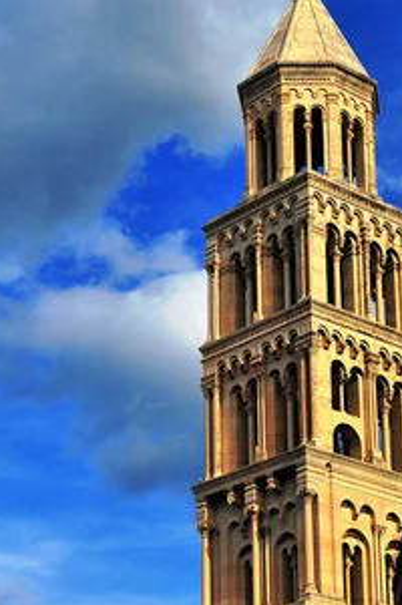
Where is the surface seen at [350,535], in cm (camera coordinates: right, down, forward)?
(683, 1062, 7473)

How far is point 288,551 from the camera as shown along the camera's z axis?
246 feet

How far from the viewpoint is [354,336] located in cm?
7912

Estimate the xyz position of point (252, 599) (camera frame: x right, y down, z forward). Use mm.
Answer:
(2365, 13745, 75683)

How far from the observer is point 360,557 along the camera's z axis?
74723mm

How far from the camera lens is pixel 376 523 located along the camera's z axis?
247 feet

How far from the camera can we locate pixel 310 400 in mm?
75659

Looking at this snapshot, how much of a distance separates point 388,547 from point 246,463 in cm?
821

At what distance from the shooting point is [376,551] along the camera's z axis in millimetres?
74788

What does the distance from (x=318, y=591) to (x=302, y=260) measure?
16456mm

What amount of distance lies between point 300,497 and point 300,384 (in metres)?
5.80

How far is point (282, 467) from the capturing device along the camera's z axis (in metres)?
75.1

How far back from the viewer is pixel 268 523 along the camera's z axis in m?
75.6

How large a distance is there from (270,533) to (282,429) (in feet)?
17.5

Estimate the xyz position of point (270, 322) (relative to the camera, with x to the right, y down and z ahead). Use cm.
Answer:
(334, 97, 7955)

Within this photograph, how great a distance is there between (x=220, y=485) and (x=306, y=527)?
6.77 metres

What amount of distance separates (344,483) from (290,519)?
2.99 metres

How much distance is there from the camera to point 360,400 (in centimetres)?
7829
